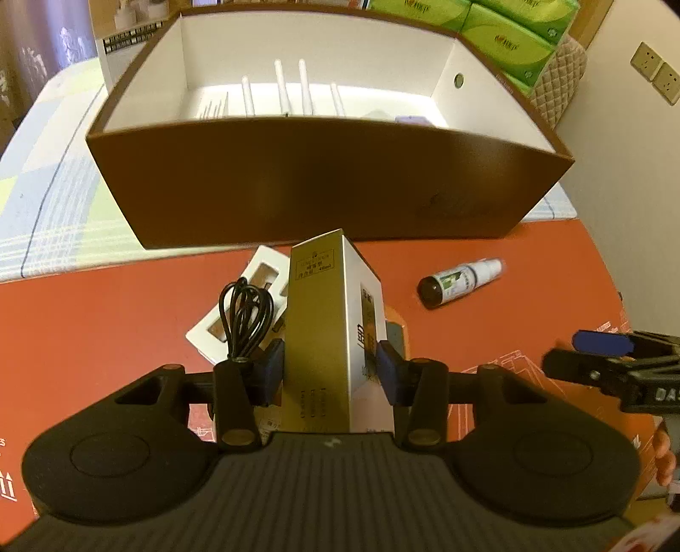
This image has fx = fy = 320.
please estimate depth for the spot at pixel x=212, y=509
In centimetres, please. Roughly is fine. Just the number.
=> 4
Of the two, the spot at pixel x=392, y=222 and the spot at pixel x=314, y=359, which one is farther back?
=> spot at pixel x=392, y=222
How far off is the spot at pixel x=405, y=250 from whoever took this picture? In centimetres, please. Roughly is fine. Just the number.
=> 27
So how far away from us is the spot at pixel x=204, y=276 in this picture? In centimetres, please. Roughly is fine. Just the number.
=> 23
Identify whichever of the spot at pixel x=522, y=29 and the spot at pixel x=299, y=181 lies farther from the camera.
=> spot at pixel x=522, y=29
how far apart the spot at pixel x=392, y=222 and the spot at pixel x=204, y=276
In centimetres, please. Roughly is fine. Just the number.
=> 15
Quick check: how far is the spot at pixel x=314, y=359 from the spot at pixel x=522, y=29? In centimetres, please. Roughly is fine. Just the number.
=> 47
